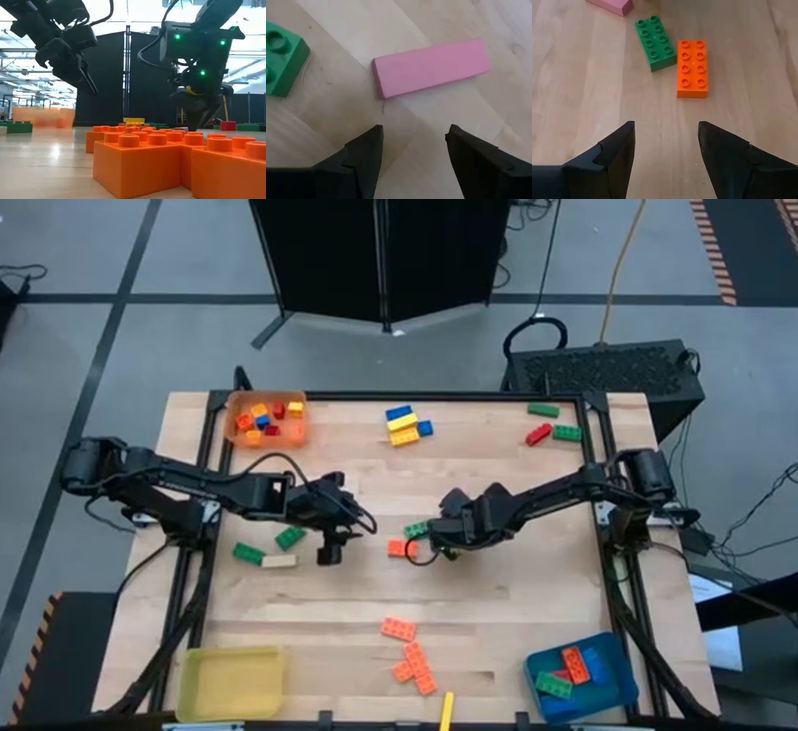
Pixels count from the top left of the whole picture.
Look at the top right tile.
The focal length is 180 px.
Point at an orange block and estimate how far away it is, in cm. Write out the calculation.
Position in the image: (693, 67)
Endpoints: (692, 97), (693, 39)
Span in pixels = sqrt((693 - 692)^2 + (97 - 39)^2) = 58 px
Actual span: about 6.6 cm
Distance from the camera = focal length * actual span / span in pixels = 180 * 6.6 / 58 = 20.5 cm
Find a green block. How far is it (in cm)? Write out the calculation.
Position in the image: (655, 42)
Endpoints: (644, 47), (669, 37)
Span in pixels = sqrt((669 - 644)^2 + (47 - 37)^2) = 27 px
Actual span: about 3.1 cm
Distance from the camera = focal length * actual span / span in pixels = 180 * 3.1 / 27 = 20.7 cm
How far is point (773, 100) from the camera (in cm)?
18.9
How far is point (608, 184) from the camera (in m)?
0.06
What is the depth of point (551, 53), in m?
0.24
